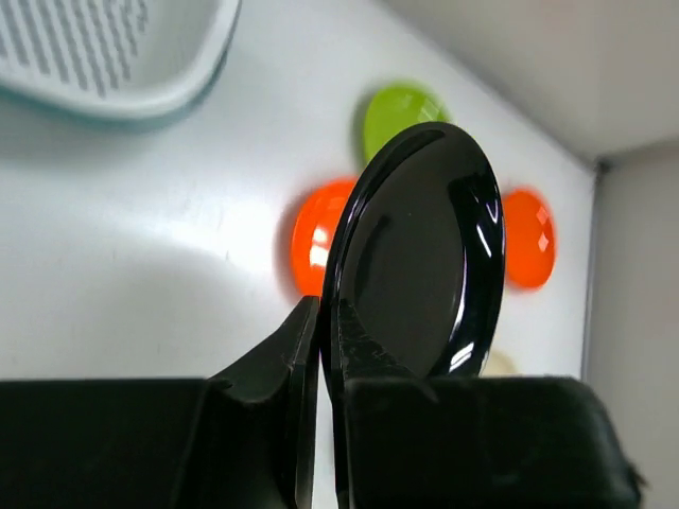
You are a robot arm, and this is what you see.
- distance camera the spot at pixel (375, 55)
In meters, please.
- The spot at pixel (375, 55) appears at a camera distance of 0.467 m.
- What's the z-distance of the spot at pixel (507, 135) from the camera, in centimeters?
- The spot at pixel (507, 135) has a depth from the camera of 61.1 cm.
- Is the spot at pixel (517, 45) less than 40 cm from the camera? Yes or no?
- No.
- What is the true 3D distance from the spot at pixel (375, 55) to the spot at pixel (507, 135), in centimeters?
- In the real scene, the spot at pixel (375, 55) and the spot at pixel (507, 135) are separated by 25.6 cm, point to point.
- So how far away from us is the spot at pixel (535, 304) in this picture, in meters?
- The spot at pixel (535, 304) has a depth from the camera of 0.631 m.
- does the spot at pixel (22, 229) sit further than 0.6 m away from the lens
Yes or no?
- No.
